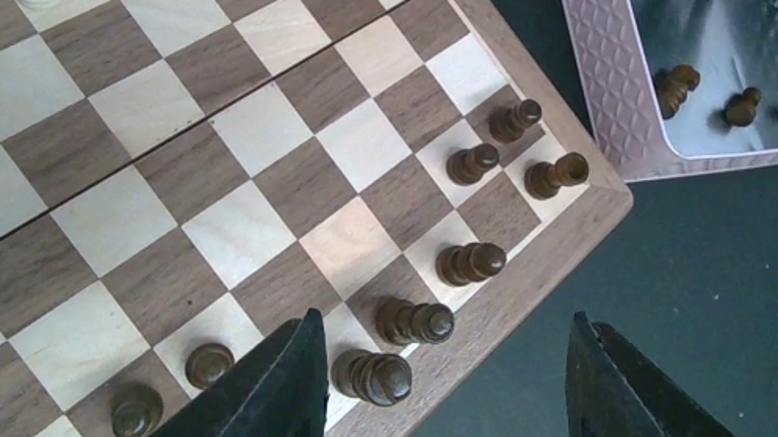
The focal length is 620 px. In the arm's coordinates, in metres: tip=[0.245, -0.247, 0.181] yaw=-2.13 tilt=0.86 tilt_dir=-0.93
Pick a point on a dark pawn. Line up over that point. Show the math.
Dark pawn: pixel (374, 378)
Going straight down, the gripper lands at: (296, 353)
Gap right in the picture ≈ 0.017 m
Gap up in the picture ≈ -0.006 m
Picture right, in the arm's axes = (cos(yaw), sin(yaw)) = (cos(-2.13), sin(-2.13)) = (-0.531, -0.848)
Picture up, in the arm's axes = (-sin(yaw), cos(yaw)) = (0.848, -0.531)
Move = gap right · picture right + gap up · picture up = 0.017 · (-0.531, -0.848) + (-0.006) · (0.848, -0.531) = (-0.014, -0.011) m
Goal = tip + move = (0.245, -0.247) + (-0.014, -0.011) = (0.231, -0.258) m
Distance to move = √((-0.014)² + (-0.011)²) = 0.018 m
Already lined up (within 0.02 m)? 0.018 < 0.02, so yes
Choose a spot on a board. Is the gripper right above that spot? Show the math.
Board: pixel (132, 61)
Going straight down, the gripper lands at: (296, 353)
Gap right in the picture ≈ -0.071 m
Gap up in the picture ≈ 0.104 m
Picture right, in the arm's axes = (cos(yaw), sin(yaw)) = (cos(-2.13), sin(-2.13)) = (-0.531, -0.848)
Picture up, in the arm's axes = (-sin(yaw), cos(yaw)) = (0.848, -0.531)
Move = gap right · picture right + gap up · picture up = -0.071 · (-0.531, -0.848) + 0.104 · (0.848, -0.531) = (0.126, 0.005) m
Goal = tip + move = (0.245, -0.247) + (0.126, 0.005) = (0.371, -0.242) m
Distance to move = √(0.126² + 0.005²) = 0.126 m
Lined up (within 0.02 m)? 0.126 ≥ 0.02, so no
